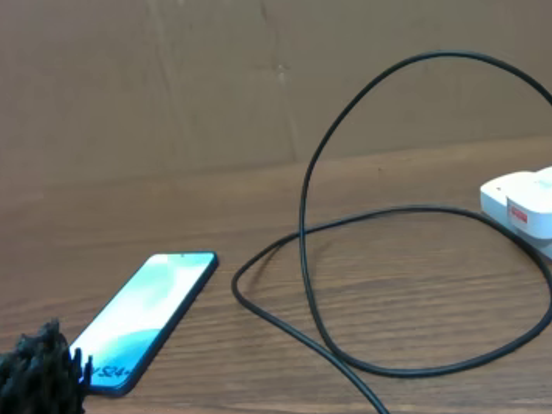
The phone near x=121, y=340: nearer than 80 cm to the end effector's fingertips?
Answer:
Yep.
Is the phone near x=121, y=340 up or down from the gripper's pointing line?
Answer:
Down.
